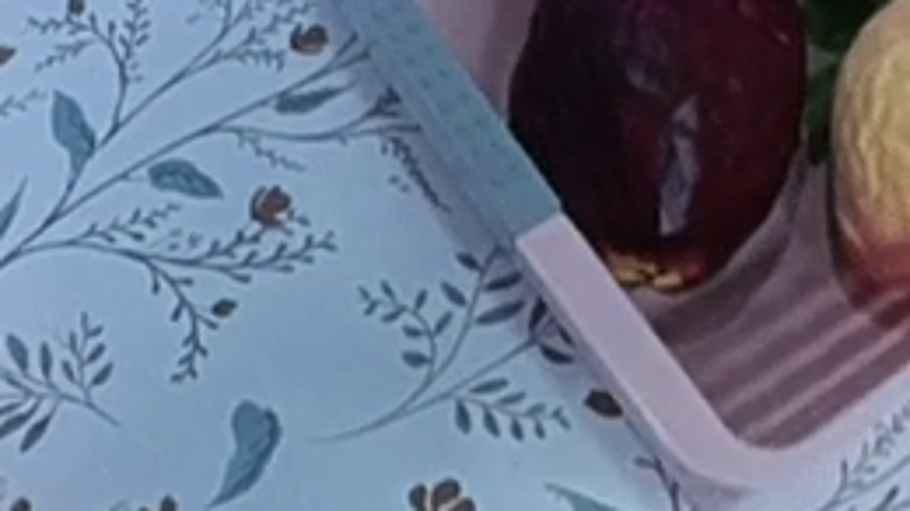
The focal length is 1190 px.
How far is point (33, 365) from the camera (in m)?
0.288
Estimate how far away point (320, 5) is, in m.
0.340
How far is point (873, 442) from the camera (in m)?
0.284
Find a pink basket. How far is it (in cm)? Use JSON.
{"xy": [761, 376], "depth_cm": 28.7}
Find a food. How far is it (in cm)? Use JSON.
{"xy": [659, 71], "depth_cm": 25.4}
